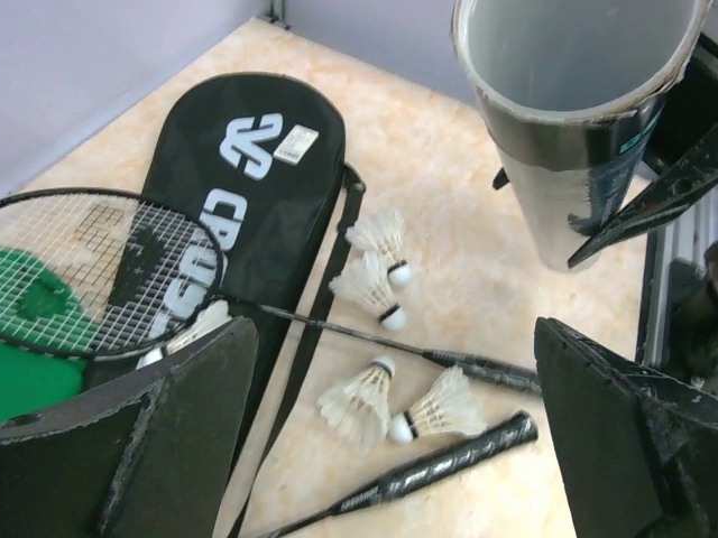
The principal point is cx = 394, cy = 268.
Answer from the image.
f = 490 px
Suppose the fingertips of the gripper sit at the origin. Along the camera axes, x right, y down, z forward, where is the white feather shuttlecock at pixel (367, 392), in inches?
(-0.9, 3.4, 10.5)
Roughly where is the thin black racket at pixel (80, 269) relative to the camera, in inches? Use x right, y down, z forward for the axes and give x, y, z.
(-11.7, 0.0, 18.0)
